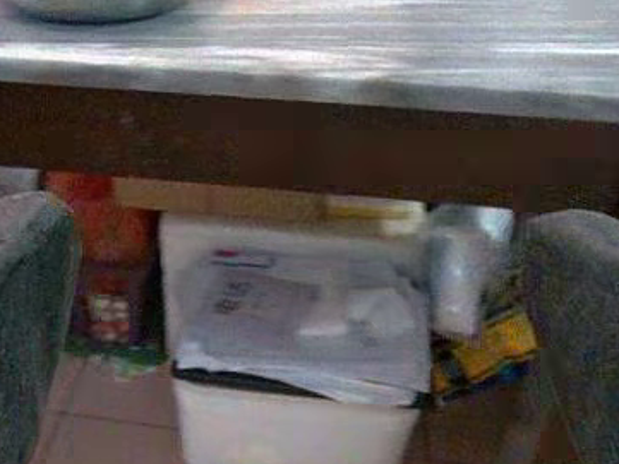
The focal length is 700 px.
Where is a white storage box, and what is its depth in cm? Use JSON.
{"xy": [244, 435], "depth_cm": 89.5}
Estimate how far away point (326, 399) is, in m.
0.82
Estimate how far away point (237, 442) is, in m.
0.91
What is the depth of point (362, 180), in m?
0.45
